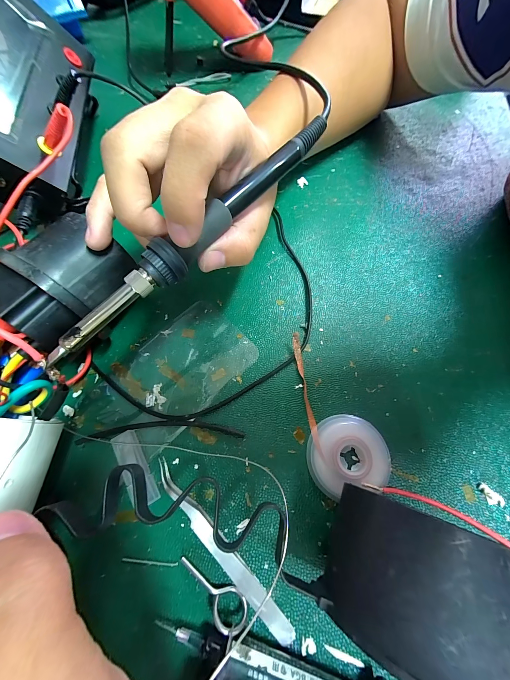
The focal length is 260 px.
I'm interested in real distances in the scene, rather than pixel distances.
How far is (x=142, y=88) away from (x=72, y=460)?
41.9cm

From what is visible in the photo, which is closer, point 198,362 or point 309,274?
point 198,362

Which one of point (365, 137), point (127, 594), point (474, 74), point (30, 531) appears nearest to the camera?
point (30, 531)

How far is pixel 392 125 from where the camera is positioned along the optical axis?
0.299m

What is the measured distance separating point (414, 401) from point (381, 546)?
0.112m

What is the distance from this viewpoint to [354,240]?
0.237m

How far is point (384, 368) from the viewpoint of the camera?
192 mm

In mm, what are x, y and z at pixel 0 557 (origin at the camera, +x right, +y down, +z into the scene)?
(-63, 54, 63)

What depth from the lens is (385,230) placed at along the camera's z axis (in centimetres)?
24.1

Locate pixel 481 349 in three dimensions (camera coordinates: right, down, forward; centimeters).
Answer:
(17.4, 0.7, 19.7)

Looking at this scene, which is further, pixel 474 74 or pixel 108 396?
pixel 474 74

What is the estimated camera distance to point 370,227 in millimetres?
243

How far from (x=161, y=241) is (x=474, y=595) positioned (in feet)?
0.595

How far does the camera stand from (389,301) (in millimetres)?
216

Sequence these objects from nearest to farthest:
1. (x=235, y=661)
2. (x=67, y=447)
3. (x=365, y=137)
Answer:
(x=235, y=661), (x=67, y=447), (x=365, y=137)

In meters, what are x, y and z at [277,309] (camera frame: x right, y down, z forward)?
(0.018, -0.025, 0.211)

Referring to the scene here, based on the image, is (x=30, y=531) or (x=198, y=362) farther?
(x=198, y=362)

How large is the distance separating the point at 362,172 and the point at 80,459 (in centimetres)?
35.7

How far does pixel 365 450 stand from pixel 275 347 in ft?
0.297

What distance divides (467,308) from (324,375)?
13.7 cm

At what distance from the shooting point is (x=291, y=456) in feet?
0.555

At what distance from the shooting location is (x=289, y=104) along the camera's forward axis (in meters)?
0.197

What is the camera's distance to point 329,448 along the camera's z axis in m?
0.165
